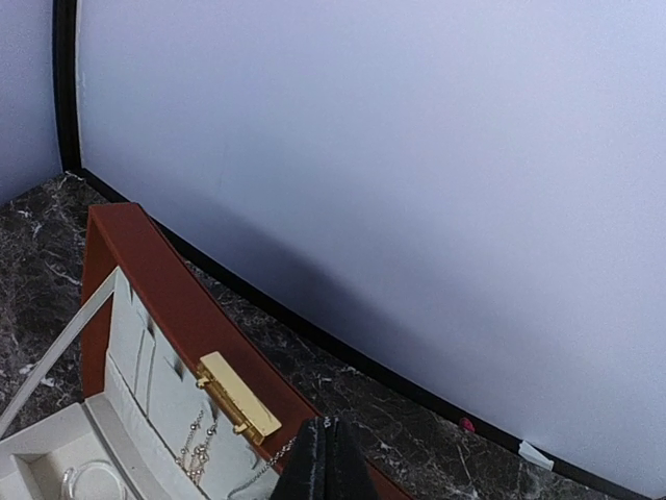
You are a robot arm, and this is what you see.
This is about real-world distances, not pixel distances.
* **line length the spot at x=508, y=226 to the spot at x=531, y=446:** 13 inches.
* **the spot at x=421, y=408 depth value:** 14 inches.
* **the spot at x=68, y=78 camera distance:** 16 inches.
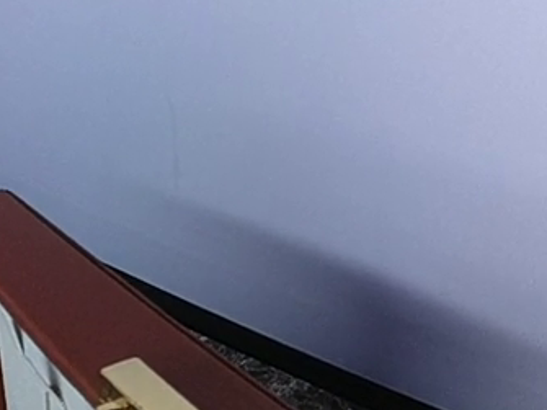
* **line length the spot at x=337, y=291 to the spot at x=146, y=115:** 7 inches.
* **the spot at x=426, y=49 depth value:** 10 inches.
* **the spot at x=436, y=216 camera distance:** 11 inches.
